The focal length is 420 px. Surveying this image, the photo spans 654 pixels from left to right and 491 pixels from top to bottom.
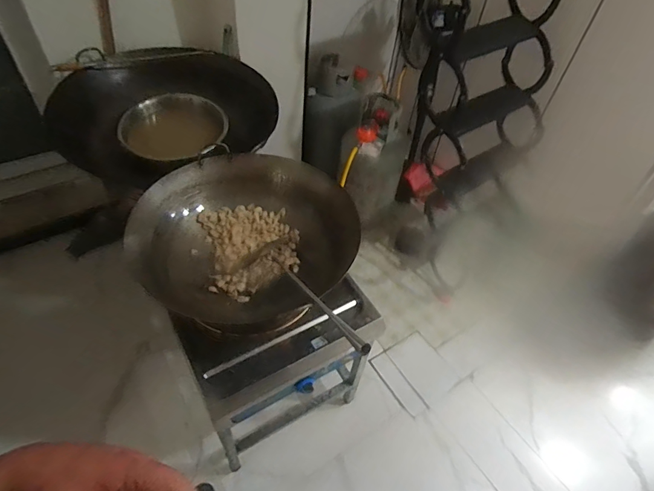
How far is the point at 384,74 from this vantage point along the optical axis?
8.695 ft

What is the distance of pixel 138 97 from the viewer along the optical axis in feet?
6.724

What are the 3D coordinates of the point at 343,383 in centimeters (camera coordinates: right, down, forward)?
(6.0, 51.4, 155.4)

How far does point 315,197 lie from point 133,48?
1367mm

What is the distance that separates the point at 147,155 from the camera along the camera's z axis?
6.065 feet

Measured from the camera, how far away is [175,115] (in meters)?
1.750

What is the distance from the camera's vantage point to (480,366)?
6.218 feet

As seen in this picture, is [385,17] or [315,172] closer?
[315,172]

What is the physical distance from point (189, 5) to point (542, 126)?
173.9cm

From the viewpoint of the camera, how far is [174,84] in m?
1.984

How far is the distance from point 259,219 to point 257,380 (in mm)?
503

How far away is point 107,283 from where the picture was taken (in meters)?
2.362

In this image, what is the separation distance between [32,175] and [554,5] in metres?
2.639

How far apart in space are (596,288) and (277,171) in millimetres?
1593

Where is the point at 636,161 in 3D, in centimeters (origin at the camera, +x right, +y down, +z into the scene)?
(129.2, -34.9, 173.5)

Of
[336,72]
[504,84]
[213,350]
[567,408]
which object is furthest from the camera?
[336,72]

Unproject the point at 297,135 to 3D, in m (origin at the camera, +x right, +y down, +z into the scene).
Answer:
(-0.168, -0.629, 2.385)

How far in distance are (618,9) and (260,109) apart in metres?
1.578

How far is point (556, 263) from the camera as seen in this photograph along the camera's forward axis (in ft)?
6.654

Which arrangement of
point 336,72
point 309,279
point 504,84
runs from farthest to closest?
point 336,72
point 504,84
point 309,279

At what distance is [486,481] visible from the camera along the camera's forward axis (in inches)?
61.83

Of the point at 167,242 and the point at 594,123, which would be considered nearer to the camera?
the point at 167,242
